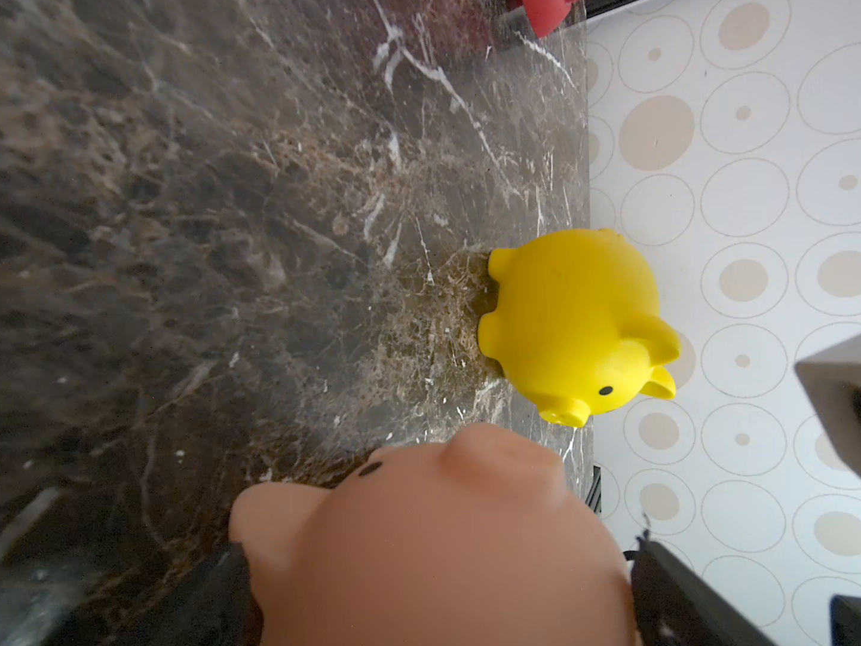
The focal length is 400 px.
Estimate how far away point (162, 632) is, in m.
0.068
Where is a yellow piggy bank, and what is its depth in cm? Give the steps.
Location: (575, 333)
Edges: (485, 355), (658, 299)
Size in pixels = √((658 - 485)² + (355 - 299)²) = 182 px
True size ≈ 10.4 cm
Distance from the camera = focal length · true size / size in pixels = 400 · 10.4 / 182 = 22.9 cm
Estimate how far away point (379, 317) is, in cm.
17.2
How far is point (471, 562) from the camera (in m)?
0.079
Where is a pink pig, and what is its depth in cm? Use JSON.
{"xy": [443, 577], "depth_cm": 7.7}
